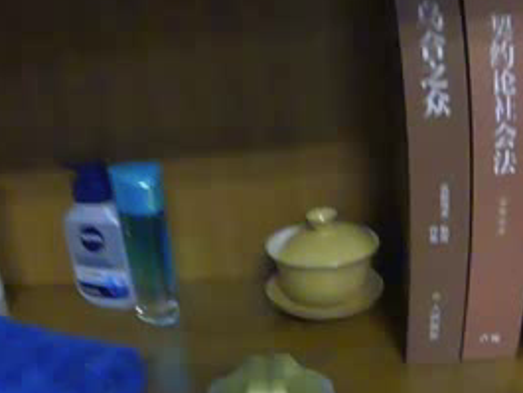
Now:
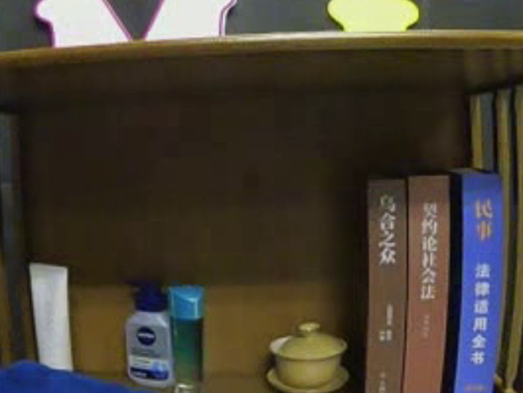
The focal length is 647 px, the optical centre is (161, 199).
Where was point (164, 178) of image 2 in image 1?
[99, 18]
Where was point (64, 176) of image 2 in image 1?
out of view
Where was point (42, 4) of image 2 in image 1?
out of view
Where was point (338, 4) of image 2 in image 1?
out of view
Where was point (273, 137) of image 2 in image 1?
out of view
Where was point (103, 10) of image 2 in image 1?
out of view
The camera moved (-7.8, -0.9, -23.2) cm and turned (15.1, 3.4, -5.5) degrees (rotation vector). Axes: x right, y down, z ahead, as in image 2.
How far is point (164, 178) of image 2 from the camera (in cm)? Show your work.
Match in image 1: (99, 18)
Lens distortion: too large to triangulate
Estimated depth ~ 78.1 cm
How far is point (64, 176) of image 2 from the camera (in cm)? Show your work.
Match in image 1: out of view, so can't triangulate
Estimated depth ~ 80.4 cm
